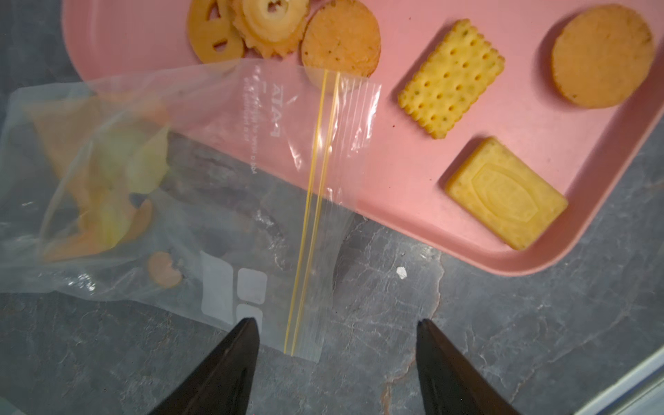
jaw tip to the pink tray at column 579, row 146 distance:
6.2 in
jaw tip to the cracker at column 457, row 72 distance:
5.0 in
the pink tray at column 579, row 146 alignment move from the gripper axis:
right: 5.2 in, then up: 2.2 in
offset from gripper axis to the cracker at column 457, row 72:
right: 2.4 in, then up: 3.5 in
